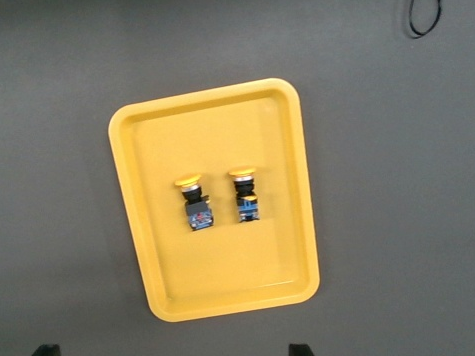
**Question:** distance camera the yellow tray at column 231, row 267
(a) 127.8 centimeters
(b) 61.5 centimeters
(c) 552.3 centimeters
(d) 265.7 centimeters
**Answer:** (b)

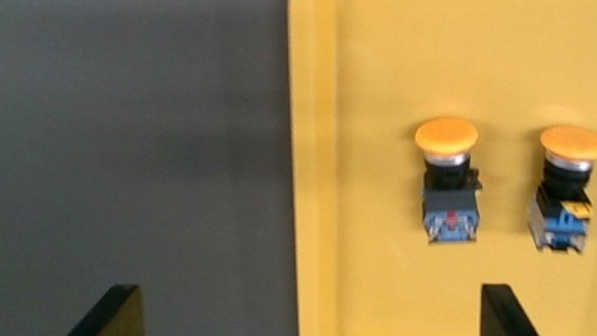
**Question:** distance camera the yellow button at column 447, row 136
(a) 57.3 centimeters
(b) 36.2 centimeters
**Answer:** (b)

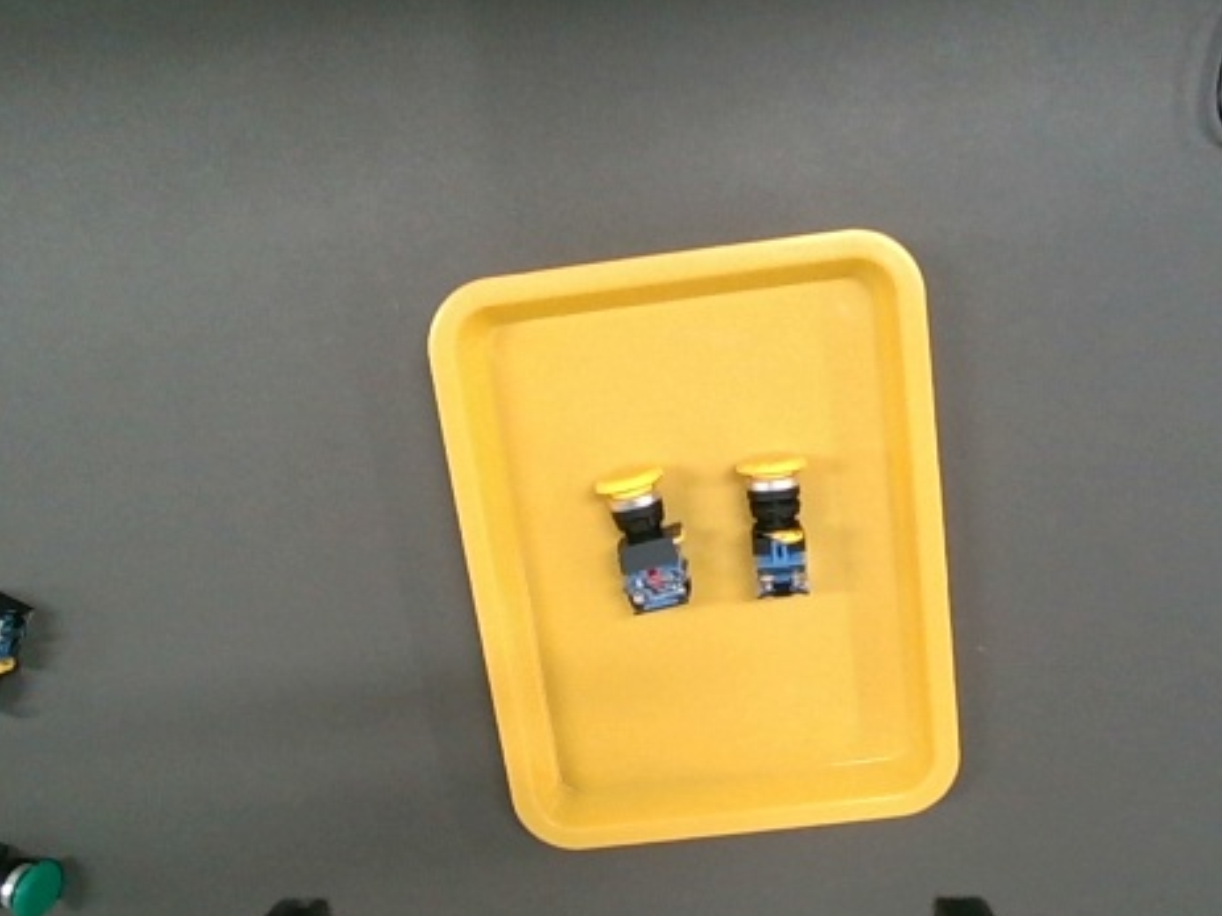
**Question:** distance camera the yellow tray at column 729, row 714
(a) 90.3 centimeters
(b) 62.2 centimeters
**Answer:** (b)

